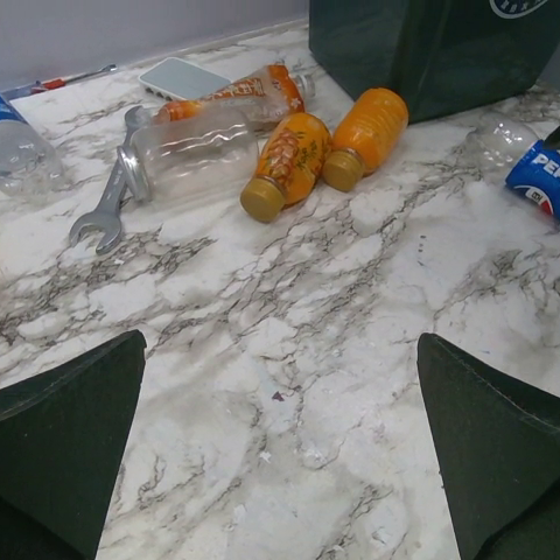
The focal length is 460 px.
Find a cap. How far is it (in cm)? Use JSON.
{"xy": [263, 198], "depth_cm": 43.3}
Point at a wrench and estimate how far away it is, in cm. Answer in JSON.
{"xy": [104, 218], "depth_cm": 44.1}
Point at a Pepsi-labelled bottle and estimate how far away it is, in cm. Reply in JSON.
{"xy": [23, 163], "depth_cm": 41.4}
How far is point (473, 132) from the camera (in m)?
0.578
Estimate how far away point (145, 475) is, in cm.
31.7
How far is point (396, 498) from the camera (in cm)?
32.0
